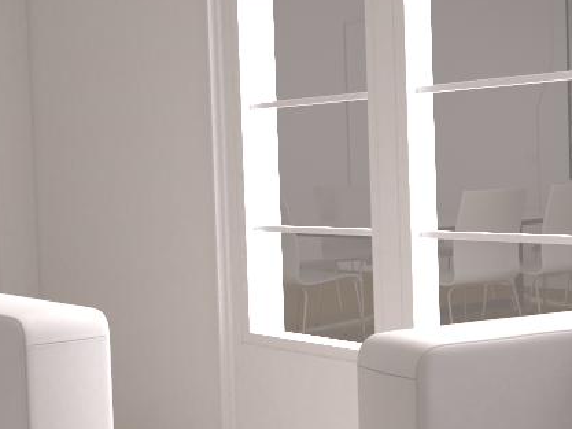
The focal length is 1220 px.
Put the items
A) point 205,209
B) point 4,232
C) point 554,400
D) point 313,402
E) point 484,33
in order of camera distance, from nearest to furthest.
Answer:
point 554,400 < point 484,33 < point 313,402 < point 205,209 < point 4,232

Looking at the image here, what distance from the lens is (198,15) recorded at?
14.0 feet

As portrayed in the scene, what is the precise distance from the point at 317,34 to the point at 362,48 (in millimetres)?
219

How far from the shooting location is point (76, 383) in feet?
7.20

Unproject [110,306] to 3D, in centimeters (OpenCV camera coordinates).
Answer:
(-71, 37, 487)

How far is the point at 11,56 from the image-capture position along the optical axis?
5278 millimetres

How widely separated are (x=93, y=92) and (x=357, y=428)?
1.91m

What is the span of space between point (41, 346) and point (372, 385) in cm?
63

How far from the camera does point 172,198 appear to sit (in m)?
4.46

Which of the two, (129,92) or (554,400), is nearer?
(554,400)

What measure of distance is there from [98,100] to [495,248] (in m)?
2.12

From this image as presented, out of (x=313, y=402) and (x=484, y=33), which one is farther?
(x=313, y=402)

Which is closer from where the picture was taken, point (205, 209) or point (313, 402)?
point (313, 402)

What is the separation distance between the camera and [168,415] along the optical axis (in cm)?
457

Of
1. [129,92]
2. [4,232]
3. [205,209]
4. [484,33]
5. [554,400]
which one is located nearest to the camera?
[554,400]

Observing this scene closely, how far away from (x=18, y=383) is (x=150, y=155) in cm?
247

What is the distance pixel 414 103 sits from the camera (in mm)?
3485

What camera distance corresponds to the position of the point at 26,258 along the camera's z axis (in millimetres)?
5335

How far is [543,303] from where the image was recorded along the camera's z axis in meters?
3.17

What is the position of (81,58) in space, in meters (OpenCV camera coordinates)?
(-0.84, -0.64, 4.94)

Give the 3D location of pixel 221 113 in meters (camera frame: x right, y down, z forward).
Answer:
(-0.22, -0.35, 4.15)

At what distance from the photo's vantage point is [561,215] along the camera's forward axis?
10.2 feet

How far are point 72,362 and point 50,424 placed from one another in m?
0.12
